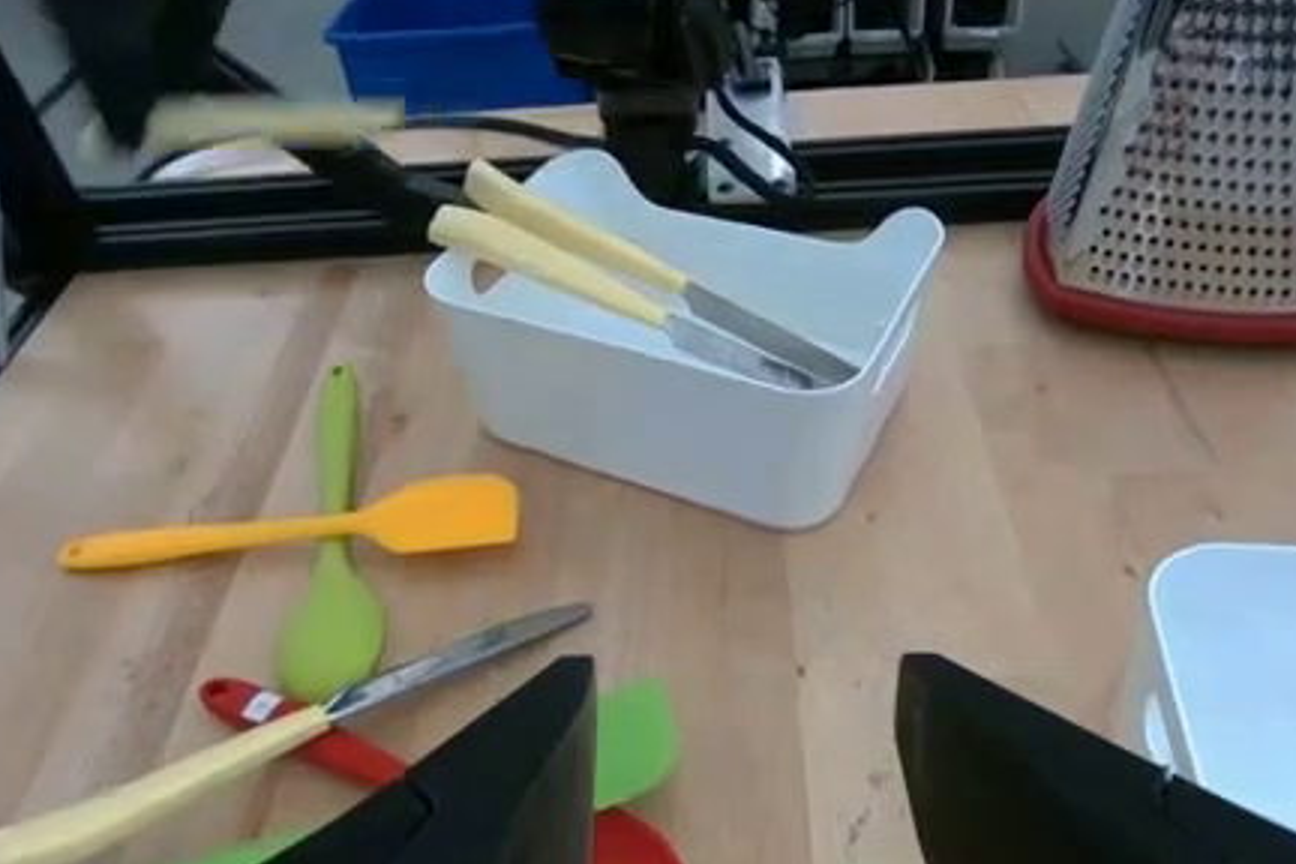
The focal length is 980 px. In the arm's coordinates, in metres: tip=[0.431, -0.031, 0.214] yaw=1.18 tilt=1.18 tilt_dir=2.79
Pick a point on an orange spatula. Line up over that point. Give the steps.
Orange spatula: at (448, 511)
Going straight down, the gripper lands: below the image
Error right in the image ≈ -0.112 m
Error up in the image ≈ 0.237 m
Image right, in the arm's axes = (cos(yaw), sin(yaw)) = (cos(1.18), sin(1.18)) = (0.381, 0.925)
Image up, in the arm's axes = (-sin(yaw), cos(yaw)) = (-0.925, 0.381)
Move = error right × image right + error up × image up = -0.112 × (0.381, 0.925) + 0.237 × (-0.925, 0.381) = (-0.262, -0.013) m
Goal = tip + move = (0.431, -0.031) + (-0.262, -0.013) = (0.169, -0.044) m
Distance to move = √((-0.262)² + (-0.013)²) = 0.262 m
Lined up to begin with (within 0.02 m)? 0.262 ≥ 0.02, so no
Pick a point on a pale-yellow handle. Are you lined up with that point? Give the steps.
Pale-yellow handle: at (49, 841)
Going straight down, the gripper lands: below the image
Error right in the image ≈ -0.214 m
Error up in the image ≈ 0.085 m
Image right, in the arm's axes = (cos(yaw), sin(yaw)) = (cos(1.18), sin(1.18)) = (0.381, 0.925)
Image up, in the arm's axes = (-sin(yaw), cos(yaw)) = (-0.925, 0.381)
Move = error right × image right + error up × image up = -0.214 × (0.381, 0.925) + 0.085 × (-0.925, 0.381) = (-0.160, -0.166) m
Goal = tip + move = (0.431, -0.031) + (-0.160, -0.166) = (0.271, -0.197) m
Distance to move = √((-0.160)² + (-0.166)²) = 0.231 m
Lined up (within 0.02 m)? 0.231 ≥ 0.02, so no
